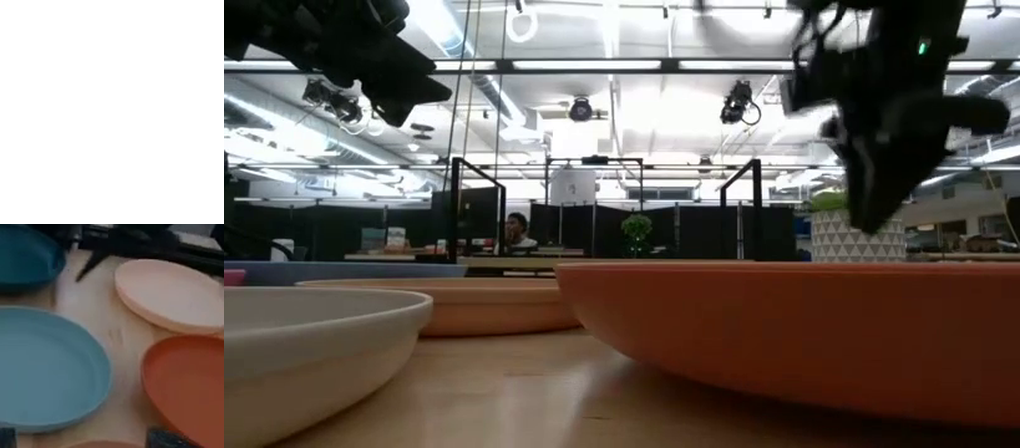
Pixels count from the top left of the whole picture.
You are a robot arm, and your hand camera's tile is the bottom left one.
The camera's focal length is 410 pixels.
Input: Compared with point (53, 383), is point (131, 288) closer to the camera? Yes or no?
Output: No
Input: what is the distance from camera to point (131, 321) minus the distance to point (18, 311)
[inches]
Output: 3.2
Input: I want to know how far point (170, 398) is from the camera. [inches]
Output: 17.2
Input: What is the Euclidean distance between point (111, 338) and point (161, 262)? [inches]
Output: 9.6
